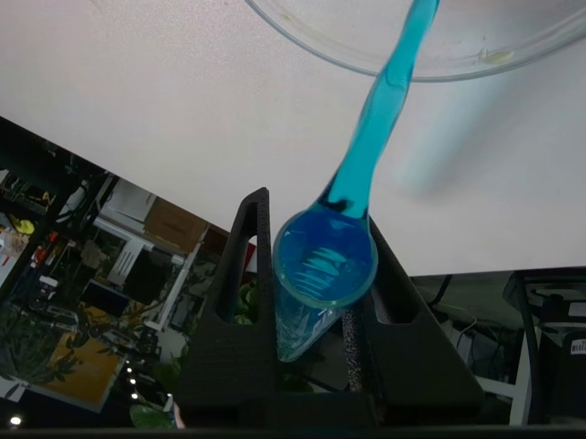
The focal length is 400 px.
> Please compare point (506, 245) and point (30, 411) and say which is nearer to the camera.
A) point (30, 411) B) point (506, 245)
B
> Please compare point (365, 72) and point (477, 257) and say which is nearer to the camera.
A) point (477, 257) B) point (365, 72)
B
> Please compare point (80, 46) and point (196, 238) and say which is nearer to the camera.
A) point (196, 238) B) point (80, 46)
B
> how far away is point (510, 356) from the camera in this shot
A) 1060.9 cm B) 533.3 cm C) 134.8 cm D) 268.1 cm
D
> What is the true 3D distance from point (510, 356) to point (365, 72)?
A) 308.8 cm B) 220.2 cm C) 157.0 cm
A
